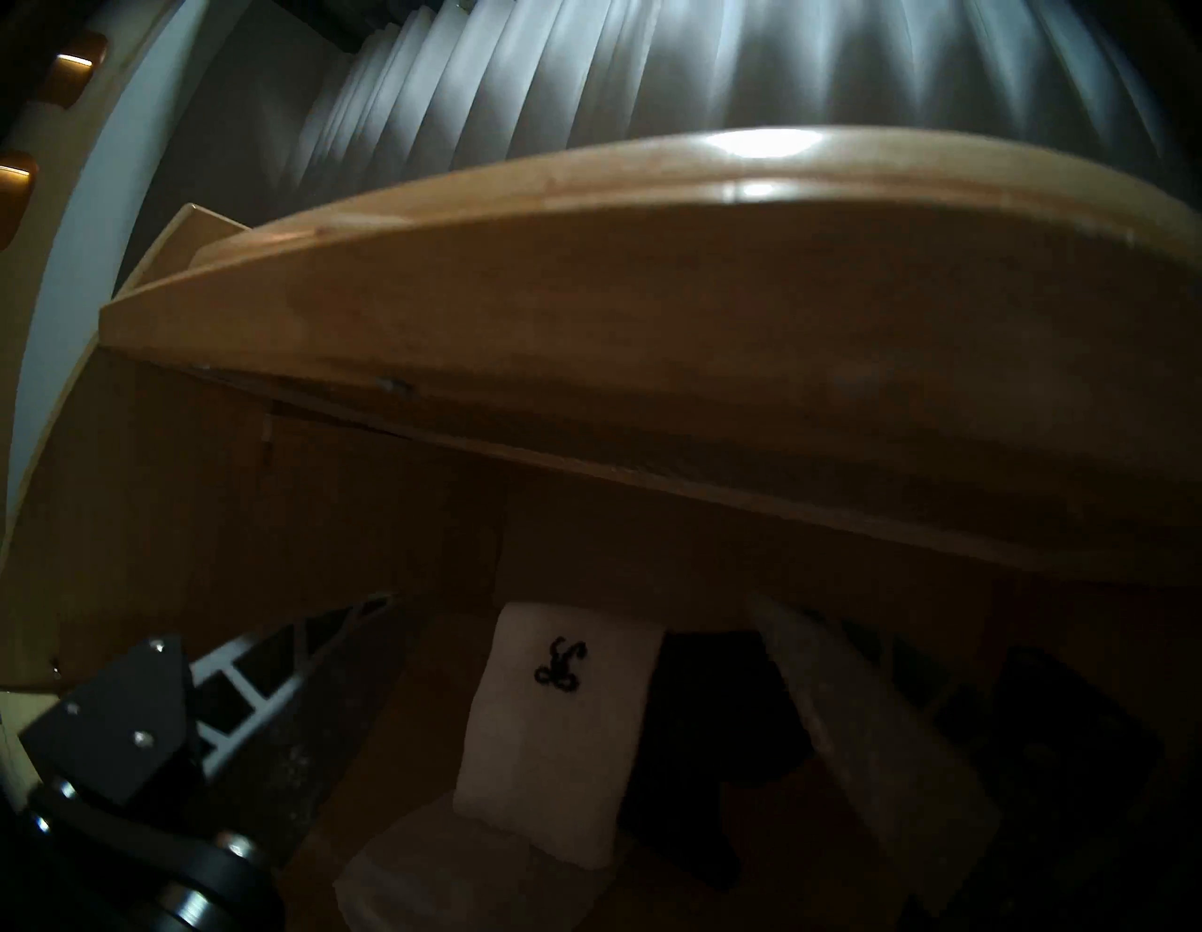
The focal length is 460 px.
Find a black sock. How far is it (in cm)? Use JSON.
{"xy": [709, 718], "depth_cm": 16.2}
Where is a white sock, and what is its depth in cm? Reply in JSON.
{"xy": [552, 735], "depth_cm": 16.2}
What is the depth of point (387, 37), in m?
1.675
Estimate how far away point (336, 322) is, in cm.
6.5
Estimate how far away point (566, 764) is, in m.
0.155
